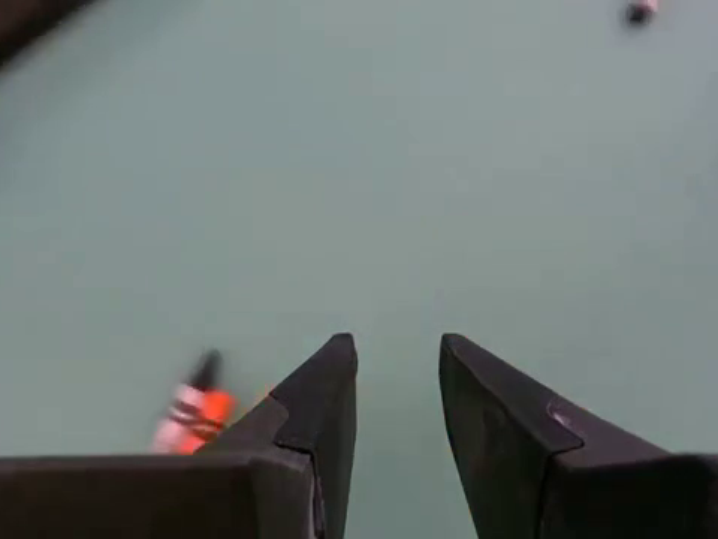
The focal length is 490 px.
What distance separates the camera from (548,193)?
0.611 feet

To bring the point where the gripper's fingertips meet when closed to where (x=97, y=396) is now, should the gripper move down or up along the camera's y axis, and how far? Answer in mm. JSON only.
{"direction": "down", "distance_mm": 23}

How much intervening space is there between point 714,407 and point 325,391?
15.2 centimetres

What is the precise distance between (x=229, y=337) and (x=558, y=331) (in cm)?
11.5

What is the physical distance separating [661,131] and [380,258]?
0.126 metres

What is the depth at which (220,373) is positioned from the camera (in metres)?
0.165

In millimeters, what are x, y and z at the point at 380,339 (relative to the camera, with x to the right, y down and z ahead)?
(7, 24, 169)

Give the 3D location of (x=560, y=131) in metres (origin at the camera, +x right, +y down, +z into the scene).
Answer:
(0.081, -0.055, 0.195)

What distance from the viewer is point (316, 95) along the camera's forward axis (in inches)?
7.93

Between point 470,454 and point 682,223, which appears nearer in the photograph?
point 470,454

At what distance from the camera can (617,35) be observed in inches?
8.26

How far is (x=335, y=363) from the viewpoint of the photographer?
8.9 cm

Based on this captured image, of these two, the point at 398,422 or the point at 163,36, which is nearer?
the point at 398,422

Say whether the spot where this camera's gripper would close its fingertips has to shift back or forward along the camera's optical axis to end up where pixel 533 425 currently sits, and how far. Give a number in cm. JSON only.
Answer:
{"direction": "back", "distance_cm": 4.4}

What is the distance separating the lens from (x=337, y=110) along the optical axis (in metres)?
0.199

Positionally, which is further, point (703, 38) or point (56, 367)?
point (703, 38)

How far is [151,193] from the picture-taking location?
188mm

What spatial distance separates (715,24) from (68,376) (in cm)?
29.6

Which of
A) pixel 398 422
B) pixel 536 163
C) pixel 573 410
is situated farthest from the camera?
pixel 536 163

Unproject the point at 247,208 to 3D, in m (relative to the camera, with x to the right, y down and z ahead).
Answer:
(-0.043, -0.023, 0.185)

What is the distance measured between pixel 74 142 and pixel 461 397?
188 mm

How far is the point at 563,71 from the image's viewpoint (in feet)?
0.670

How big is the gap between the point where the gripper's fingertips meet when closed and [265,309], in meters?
0.076

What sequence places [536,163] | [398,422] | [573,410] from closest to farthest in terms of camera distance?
[573,410] < [398,422] < [536,163]

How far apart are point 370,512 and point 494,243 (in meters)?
0.102

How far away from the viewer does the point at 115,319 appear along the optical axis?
0.171 meters

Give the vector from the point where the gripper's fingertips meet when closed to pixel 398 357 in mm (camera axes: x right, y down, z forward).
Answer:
(5, 10, 57)
